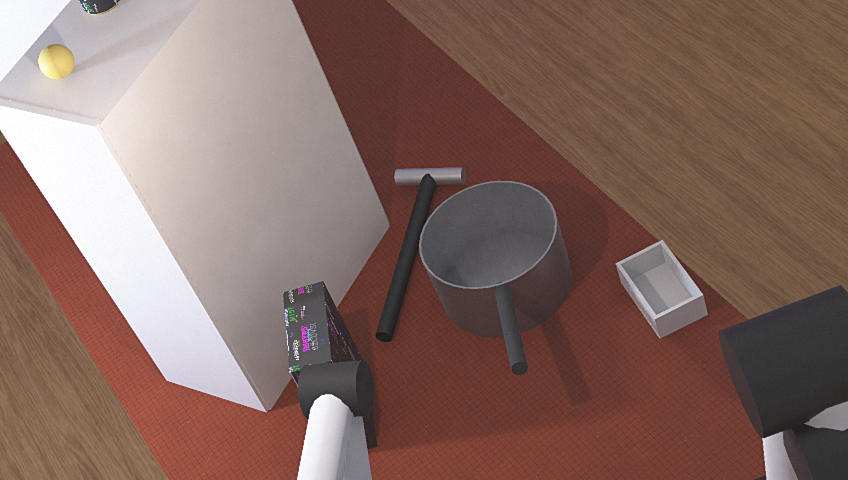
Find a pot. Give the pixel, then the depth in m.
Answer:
[492, 253], 2.374 m

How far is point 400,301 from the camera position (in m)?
2.35

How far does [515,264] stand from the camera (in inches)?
92.41

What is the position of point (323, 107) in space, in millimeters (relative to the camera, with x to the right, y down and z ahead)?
(-142, -187, 2259)

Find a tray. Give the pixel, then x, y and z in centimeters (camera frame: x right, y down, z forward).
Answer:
(661, 289), at (33.3, 6.9, 224.3)

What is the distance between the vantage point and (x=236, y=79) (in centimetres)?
207.9

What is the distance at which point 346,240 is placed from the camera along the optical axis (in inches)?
93.67

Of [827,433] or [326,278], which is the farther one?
[326,278]

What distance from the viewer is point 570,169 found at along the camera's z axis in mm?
2449

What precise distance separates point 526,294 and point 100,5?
2.269 feet

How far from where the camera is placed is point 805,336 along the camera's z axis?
1.42m

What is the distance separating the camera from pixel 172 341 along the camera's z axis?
2.27m

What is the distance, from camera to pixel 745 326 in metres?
1.45

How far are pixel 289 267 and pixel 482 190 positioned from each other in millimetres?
303

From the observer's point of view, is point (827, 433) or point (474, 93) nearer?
point (827, 433)

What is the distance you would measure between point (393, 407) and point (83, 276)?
643mm

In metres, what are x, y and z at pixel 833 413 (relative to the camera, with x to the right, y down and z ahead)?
(0.367, 0.156, 1.434)

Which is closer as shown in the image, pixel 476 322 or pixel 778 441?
pixel 778 441

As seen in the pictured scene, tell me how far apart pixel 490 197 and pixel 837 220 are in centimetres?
132.9
